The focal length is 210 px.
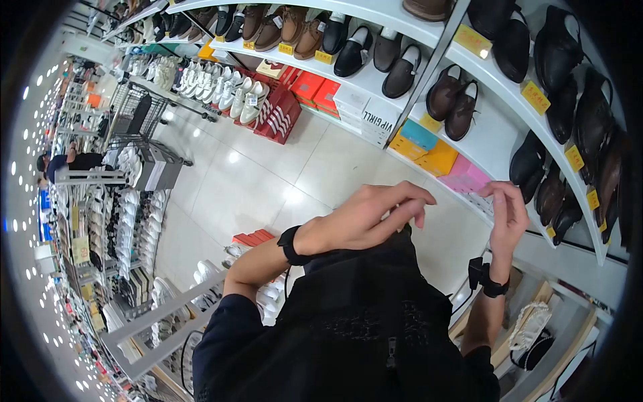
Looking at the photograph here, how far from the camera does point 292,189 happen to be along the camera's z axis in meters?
1.543

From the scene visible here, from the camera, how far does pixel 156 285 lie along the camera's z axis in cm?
72.7

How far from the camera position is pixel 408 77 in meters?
0.588

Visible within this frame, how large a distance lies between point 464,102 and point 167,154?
2.285m

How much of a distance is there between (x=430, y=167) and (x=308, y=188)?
2.875ft

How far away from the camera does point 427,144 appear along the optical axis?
86.3 cm

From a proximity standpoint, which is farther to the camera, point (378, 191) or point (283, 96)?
point (283, 96)

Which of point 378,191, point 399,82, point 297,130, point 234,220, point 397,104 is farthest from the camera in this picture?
point 234,220

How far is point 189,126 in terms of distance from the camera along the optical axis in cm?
171.7

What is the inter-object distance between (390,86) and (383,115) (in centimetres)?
32.7

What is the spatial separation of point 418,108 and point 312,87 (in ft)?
2.517

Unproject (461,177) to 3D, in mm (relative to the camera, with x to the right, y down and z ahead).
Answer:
(805, -129, 974)

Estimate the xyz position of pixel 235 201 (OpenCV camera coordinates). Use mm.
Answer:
(-741, 9, 1689)

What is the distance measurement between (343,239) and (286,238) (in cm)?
9.4

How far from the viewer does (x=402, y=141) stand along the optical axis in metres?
1.061

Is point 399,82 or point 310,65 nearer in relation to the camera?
point 399,82

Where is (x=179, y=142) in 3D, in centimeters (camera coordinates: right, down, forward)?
(-154.6, -63.1, 180.0)

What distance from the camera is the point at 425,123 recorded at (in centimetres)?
64.5

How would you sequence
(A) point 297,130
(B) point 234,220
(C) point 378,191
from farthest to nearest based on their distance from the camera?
(B) point 234,220 > (A) point 297,130 > (C) point 378,191

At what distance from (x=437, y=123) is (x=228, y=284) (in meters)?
0.797

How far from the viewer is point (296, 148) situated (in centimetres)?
154.5

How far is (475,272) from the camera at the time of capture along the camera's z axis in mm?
300
